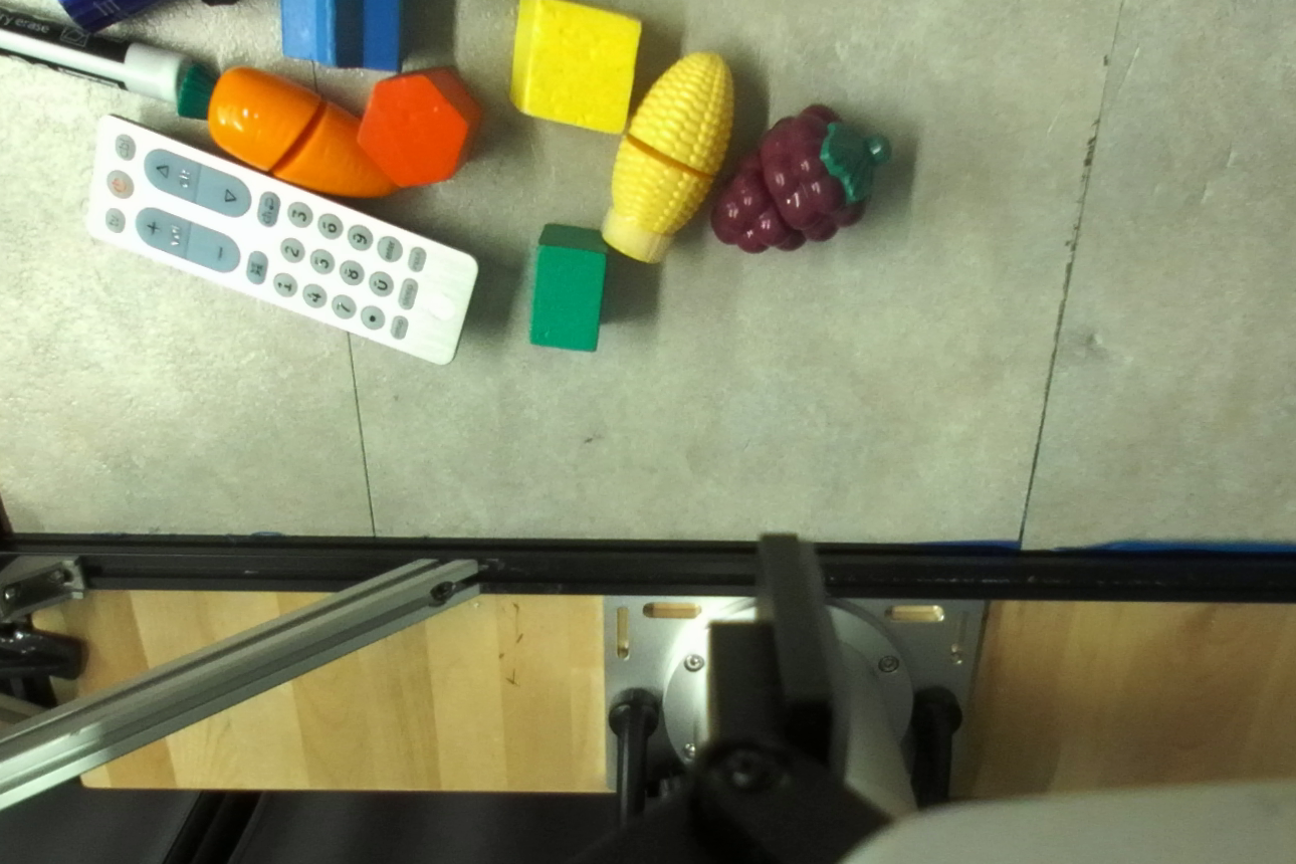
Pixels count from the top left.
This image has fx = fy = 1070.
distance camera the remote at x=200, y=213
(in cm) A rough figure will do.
42
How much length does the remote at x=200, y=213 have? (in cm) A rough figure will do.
15
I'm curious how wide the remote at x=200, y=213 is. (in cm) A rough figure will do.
5
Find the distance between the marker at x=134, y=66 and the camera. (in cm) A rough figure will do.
40
